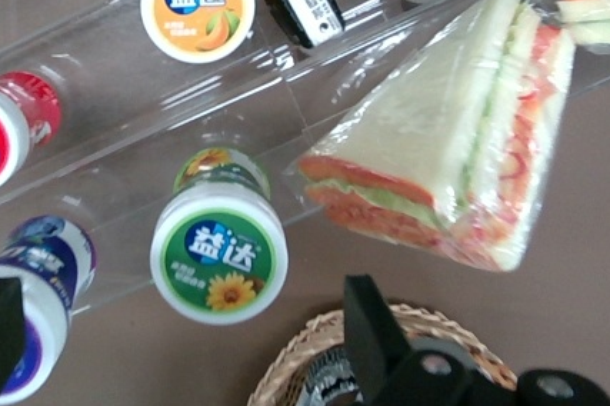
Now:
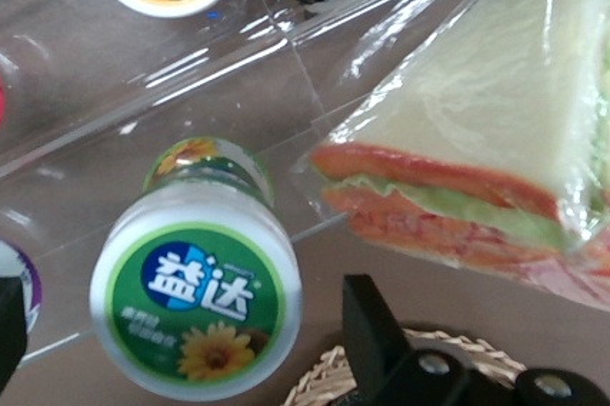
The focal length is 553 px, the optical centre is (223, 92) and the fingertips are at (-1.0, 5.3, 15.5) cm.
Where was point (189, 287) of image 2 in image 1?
[215, 250]
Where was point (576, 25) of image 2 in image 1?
[466, 86]
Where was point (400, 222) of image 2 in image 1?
[358, 212]
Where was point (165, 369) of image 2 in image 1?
[197, 302]
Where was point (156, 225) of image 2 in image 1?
[194, 210]
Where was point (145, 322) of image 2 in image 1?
[185, 271]
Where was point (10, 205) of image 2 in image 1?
[72, 194]
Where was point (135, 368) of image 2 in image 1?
[178, 301]
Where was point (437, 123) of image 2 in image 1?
[380, 146]
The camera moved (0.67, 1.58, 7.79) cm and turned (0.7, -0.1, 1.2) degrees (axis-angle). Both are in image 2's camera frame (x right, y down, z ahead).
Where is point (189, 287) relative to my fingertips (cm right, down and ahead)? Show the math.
Match in image 1: (215, 250)
Lens distortion: small
Corrected for the turn = (215, 250) rotated by (-0.7, 0.1, -1.2) degrees = (219, 257)
Parallax in x = 219 - 189 = 30 px
Pixels from centre = 219 - 223 = -4 px
Depth = (focal length * move right - pixels from centre * move ahead) / parallax = (553 * 0.67 - (-4) * 7.79) / 30 = (370.51 - (-31.16)) / 30 = 401.67 / 30 = 13.4 cm
Right of the camera = (x - centre x) * depth / focal length = (189 - 223) * 13.4 / 553 = -0.8 cm
Down from the camera = (y - centre y) * depth / focal length = (287 - 92) * 13.4 / 553 = 4.7 cm
Offset = (right, down, depth) - fingertips = (-0.8, 4.7, 13.4) - (-1.0, 5.3, 15.5) = (0.2, -0.6, -2.1) cm
If I closed now, would that point be between the fingertips? yes
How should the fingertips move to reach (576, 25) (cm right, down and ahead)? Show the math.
Match in image 1: (466, 86)
Lens distortion: small
Corrected for the turn = (466, 86) rotated by (-0.7, 0.1, -1.2) degrees = (467, 88)
Parallax in x = 467 - 576 = -109 px
Pixels from centre = 467 - 223 = 244 px
Depth = (focal length * move right - pixels from centre * move ahead) / parallax = (553 * 0.67 - 244 * 7.79) / (-109) = (370.51 - 1900.76) / (-109) = -1530.25 / (-109) = 14.0 cm
Right of the camera ~ 9.1 cm
Down from the camera ~ -1.7 cm
Offset = (right, down, depth) - fingertips = (9.1, -1.7, 14.0) - (-1.0, 5.3, 15.5) = (10.1, -7.0, -1.5) cm
If I closed now, would that point be between the fingertips? no
